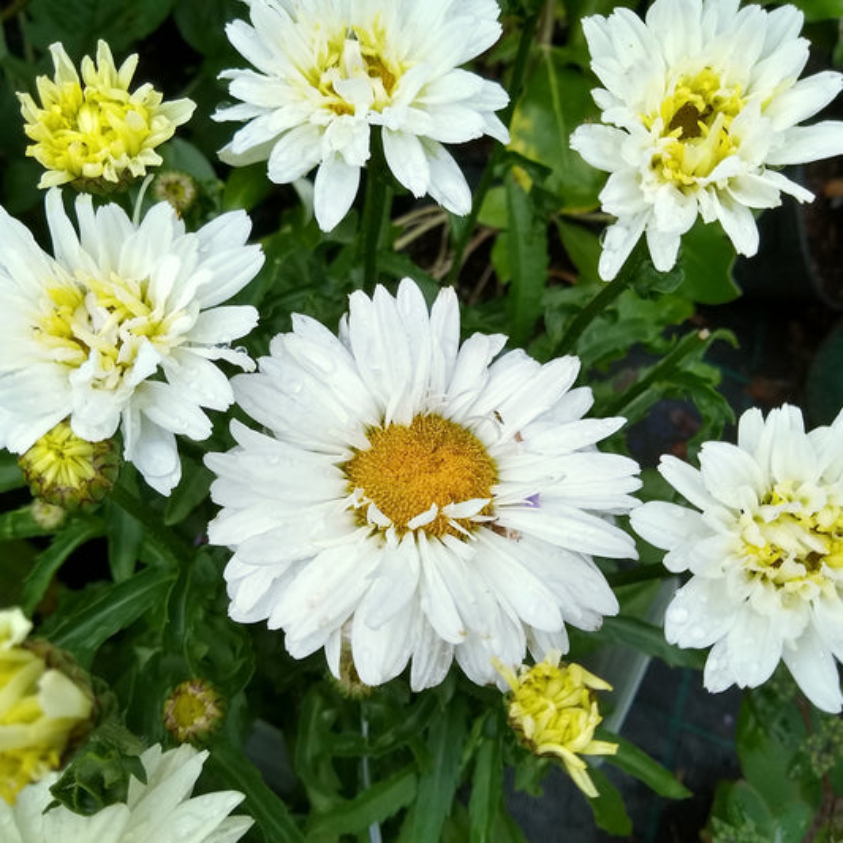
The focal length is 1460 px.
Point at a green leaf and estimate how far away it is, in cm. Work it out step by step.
Location: (524, 263)
Edges: (511, 176), (525, 342)
Span in pixels = √((525 − 511)² + (342 − 176)²) = 167 px
Real span ≈ 5.0 cm
Depth = focal length × real span ÷ span in pixels = 1460 × 5.0 ÷ 167 = 43.7 cm
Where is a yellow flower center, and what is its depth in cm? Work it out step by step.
Location: (105, 326)
Edges: (35, 325), (182, 323)
Span in pixels = √((182 − 35)² + (325 − 323)²) = 147 px
Real span ≈ 3.1 cm
Depth = focal length × real span ÷ span in pixels = 1460 × 3.1 ÷ 147 = 30.8 cm
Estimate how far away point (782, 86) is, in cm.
33.3
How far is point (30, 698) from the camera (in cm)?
27.0
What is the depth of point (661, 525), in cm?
32.0
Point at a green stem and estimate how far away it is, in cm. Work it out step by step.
Location: (497, 152)
Edges: (453, 285), (538, 10)
Span in pixels = √((538 − 453)² + (285 − 10)²) = 288 px
Real span ≈ 7.5 cm
Depth = focal length × real span ÷ span in pixels = 1460 × 7.5 ÷ 288 = 38.0 cm
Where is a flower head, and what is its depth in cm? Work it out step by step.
Location: (418, 495)
Edges: (206, 457), (630, 555)
Span in pixels = √((630 − 206)² + (555 − 457)²) = 435 px
Real span ≈ 9.5 cm
Depth = focal length × real span ÷ span in pixels = 1460 × 9.5 ÷ 435 = 31.9 cm
